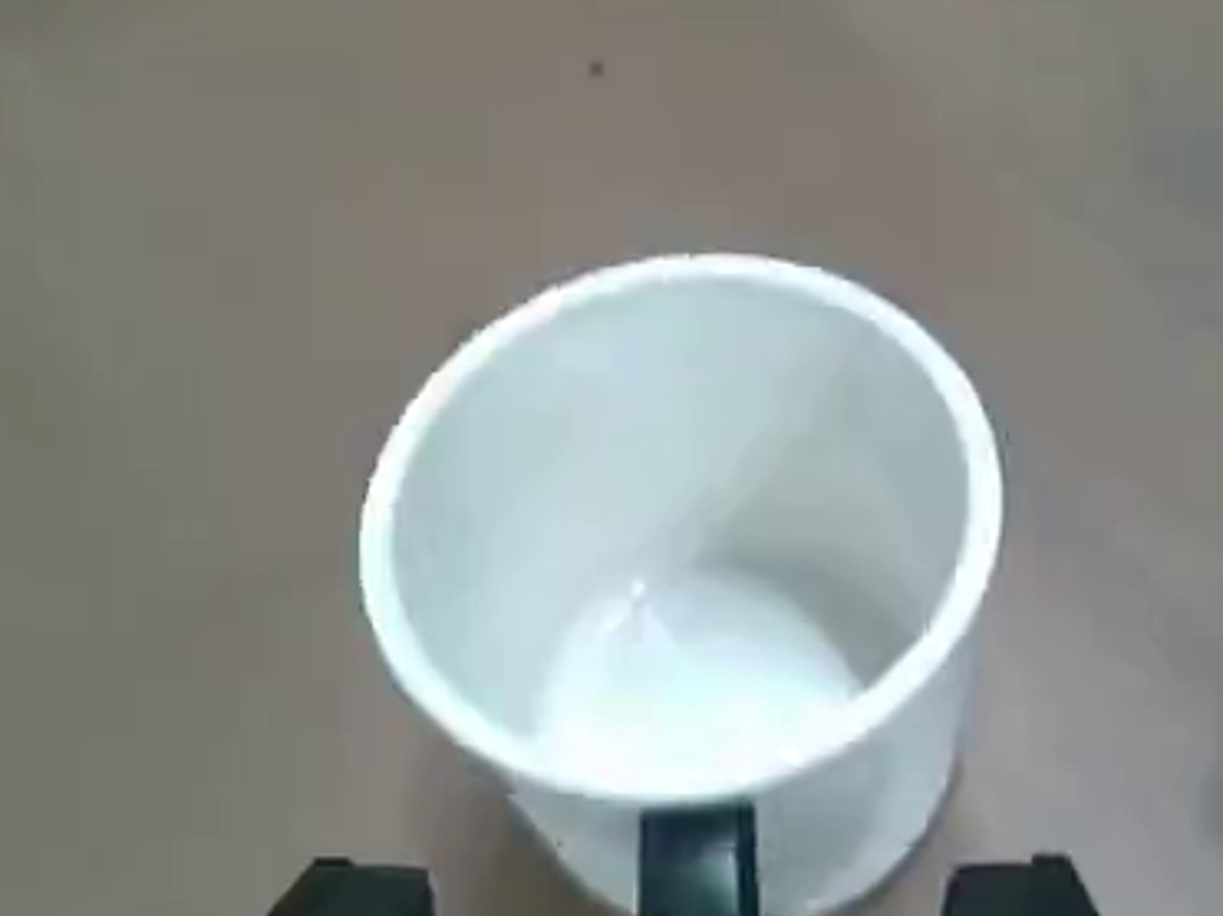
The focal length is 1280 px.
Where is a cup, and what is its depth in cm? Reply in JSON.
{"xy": [684, 525], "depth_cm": 25.7}
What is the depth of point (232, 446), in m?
0.311
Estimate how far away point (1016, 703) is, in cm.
25.5
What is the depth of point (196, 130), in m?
0.383
